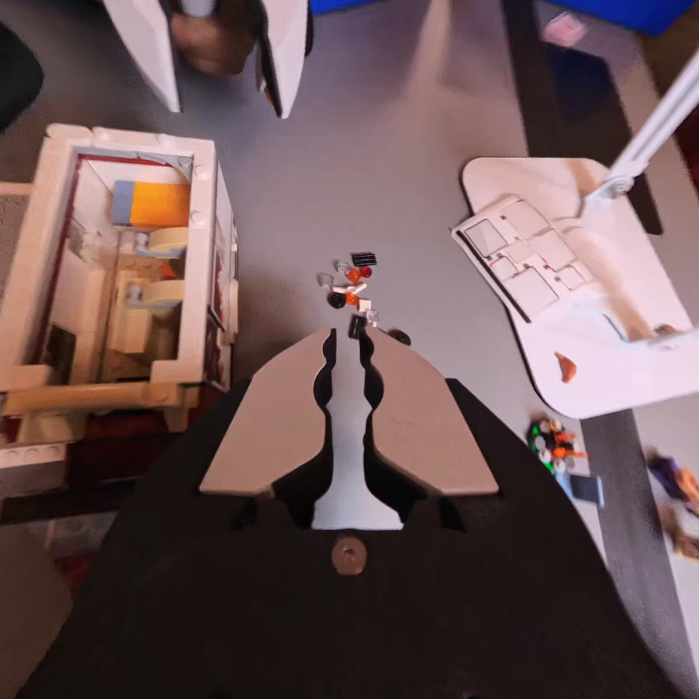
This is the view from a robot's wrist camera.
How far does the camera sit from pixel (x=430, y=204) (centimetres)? Around 23.9 centimetres.
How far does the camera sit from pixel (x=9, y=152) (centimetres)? Around 18.6 centimetres.
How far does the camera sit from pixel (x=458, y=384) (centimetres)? Around 9.3 centimetres.
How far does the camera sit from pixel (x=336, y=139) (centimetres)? Around 24.0 centimetres.
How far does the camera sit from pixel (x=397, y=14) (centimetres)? Around 30.6 centimetres.
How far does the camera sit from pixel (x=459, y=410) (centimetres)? Around 8.3 centimetres.
